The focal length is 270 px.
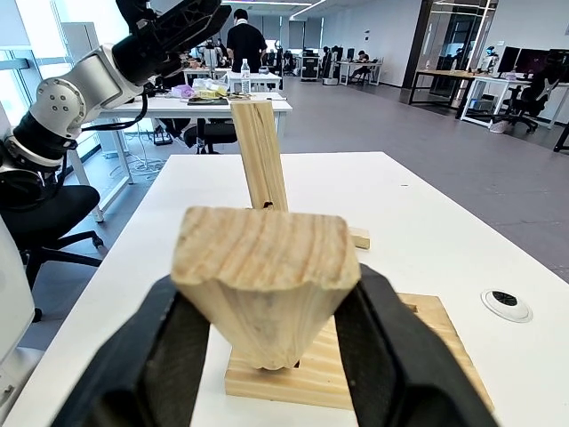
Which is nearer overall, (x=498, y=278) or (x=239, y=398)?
(x=239, y=398)

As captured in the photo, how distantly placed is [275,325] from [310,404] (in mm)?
179

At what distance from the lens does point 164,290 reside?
0.07 meters

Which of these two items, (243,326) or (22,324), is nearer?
(243,326)

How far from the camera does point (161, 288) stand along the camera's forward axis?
0.07 metres

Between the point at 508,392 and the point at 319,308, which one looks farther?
the point at 508,392

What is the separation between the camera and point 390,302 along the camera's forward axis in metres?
0.07

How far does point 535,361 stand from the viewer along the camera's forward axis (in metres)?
0.26

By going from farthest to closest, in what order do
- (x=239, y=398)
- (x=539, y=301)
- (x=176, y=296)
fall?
(x=539, y=301) → (x=239, y=398) → (x=176, y=296)

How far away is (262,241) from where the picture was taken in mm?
71

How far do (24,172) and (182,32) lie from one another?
9.71 inches

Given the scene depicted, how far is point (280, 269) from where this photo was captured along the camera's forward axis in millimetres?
67

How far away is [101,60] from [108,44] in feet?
0.07

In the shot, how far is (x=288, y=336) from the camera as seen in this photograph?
9.0 cm

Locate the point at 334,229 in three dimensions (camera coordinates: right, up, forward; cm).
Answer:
(1.5, 0.2, 7.4)

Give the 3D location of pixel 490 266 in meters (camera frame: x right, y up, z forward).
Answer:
(0.293, -0.039, 0.375)

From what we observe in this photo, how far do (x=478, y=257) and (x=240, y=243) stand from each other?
44.0 centimetres

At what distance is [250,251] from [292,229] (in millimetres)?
13

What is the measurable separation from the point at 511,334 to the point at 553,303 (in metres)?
0.09

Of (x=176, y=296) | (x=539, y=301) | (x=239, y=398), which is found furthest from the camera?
(x=539, y=301)

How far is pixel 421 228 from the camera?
458 mm

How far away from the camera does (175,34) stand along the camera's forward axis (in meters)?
0.28

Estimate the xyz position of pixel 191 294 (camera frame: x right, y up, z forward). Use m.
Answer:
(-0.022, -0.015, 0.069)
